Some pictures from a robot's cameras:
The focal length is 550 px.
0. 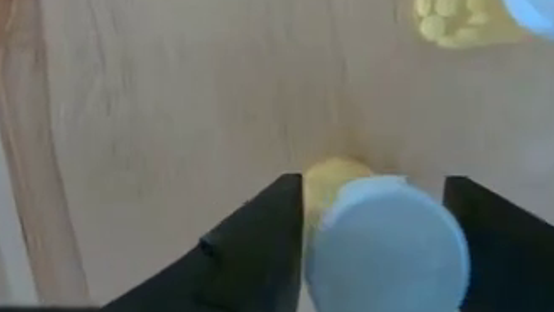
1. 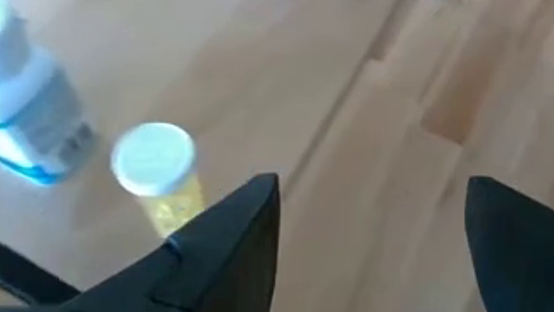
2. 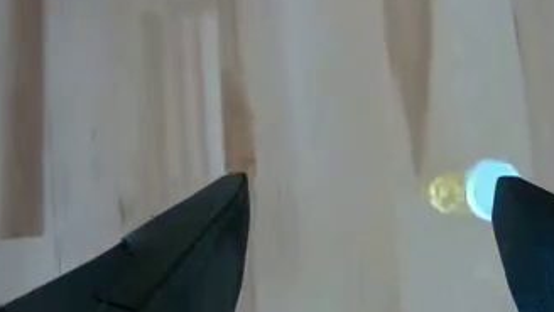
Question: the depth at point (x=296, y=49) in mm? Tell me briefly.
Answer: Depth: 301 millimetres.

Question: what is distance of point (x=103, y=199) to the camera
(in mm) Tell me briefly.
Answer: About 288 millimetres.

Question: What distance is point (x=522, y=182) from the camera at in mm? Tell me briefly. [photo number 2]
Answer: Depth: 98 millimetres.

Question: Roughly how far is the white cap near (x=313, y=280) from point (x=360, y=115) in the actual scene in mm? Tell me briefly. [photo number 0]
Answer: 72 millimetres or so.

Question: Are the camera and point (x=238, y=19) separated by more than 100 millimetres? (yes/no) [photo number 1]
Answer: Yes

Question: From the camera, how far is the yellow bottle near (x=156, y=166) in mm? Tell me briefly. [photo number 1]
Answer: 190 millimetres.

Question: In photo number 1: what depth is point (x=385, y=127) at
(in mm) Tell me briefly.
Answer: It's 433 millimetres away.

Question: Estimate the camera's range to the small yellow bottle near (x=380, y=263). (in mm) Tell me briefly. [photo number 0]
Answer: It's roughly 84 millimetres from the lens.

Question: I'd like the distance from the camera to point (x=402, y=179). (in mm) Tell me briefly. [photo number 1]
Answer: About 411 millimetres from the camera.

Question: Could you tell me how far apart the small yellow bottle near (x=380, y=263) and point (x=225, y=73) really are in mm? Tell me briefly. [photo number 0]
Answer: 79 millimetres or so.

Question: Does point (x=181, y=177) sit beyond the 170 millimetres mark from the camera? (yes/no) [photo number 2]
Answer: Yes

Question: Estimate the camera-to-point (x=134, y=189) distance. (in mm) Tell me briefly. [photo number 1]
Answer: Depth: 188 millimetres.

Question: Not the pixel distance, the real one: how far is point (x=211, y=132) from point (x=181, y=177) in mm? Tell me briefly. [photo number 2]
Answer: Just about 28 millimetres.

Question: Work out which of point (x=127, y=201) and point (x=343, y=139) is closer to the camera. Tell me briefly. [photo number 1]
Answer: That's point (x=127, y=201).

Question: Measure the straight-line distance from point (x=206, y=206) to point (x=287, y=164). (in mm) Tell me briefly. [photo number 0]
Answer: They're about 24 millimetres apart.

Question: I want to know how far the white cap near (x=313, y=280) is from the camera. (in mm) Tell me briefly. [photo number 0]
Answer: Roughly 86 millimetres from the viewpoint.

